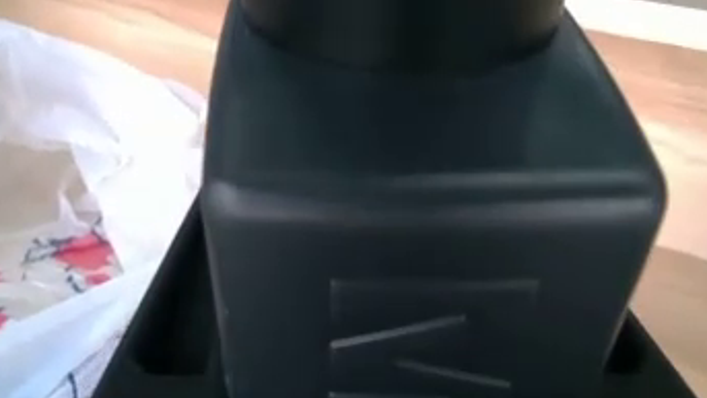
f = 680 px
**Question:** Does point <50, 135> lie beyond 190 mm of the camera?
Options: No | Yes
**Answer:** Yes

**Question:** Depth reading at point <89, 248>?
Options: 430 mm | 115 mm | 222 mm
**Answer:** 430 mm

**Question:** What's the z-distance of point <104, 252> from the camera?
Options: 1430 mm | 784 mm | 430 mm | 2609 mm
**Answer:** 430 mm

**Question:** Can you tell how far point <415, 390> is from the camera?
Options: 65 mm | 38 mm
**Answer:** 65 mm

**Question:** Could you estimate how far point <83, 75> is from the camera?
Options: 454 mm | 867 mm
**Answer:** 454 mm

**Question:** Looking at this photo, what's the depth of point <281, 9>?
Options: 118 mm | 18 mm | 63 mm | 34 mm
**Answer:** 63 mm

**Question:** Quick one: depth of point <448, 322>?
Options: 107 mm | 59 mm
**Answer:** 59 mm

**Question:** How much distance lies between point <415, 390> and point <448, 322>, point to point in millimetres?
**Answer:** 9 mm

